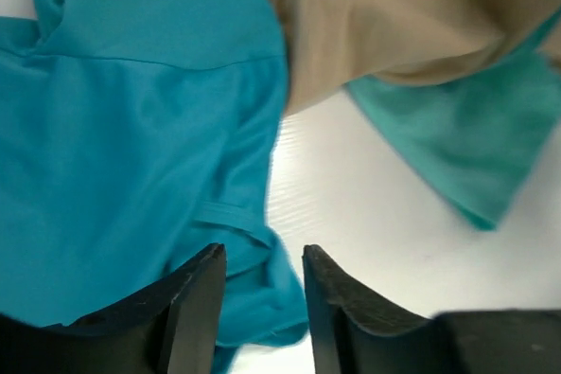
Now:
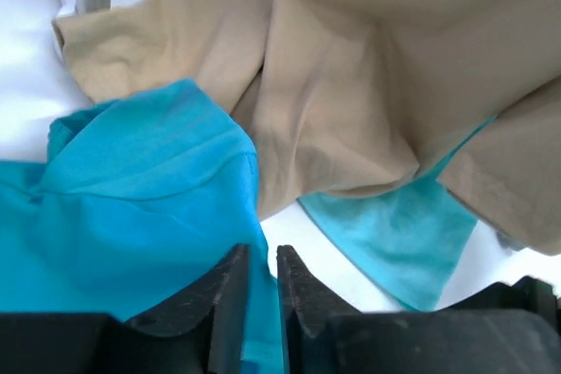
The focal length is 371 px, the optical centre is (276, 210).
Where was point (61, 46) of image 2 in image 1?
out of view
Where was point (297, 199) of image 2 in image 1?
[345, 84]
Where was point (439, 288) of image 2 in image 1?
[510, 195]
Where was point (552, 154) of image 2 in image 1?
out of view
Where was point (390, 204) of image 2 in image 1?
[456, 96]
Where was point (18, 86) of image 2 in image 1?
out of view
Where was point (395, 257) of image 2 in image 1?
[459, 159]
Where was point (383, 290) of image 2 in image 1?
[442, 196]
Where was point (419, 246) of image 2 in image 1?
[487, 149]
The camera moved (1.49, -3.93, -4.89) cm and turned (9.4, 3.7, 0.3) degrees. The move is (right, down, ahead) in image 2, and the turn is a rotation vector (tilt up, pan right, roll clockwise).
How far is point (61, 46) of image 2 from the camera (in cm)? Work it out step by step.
Match in image 1: out of view, so can't triangulate
Estimated depth ≈ 27.1 cm
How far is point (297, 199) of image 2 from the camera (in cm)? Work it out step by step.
Match in image 1: (345, 84)
Lens distortion: small
Corrected for the turn = (345, 84) rotated by (-9.4, -3.7, -0.3) degrees = (318, 149)
Shift in y = 149 − 199 = -50 px
Pixels from centre = 149 − 210 = -61 px
Depth = (focal length × move down − pixels from centre × move ahead) / shift = (371 × (-3.93) − (-61) × (-4.89)) / (-50) = (-1458.03 − 298.29) / (-50) = -1756.32 / (-50) = 35.1 cm
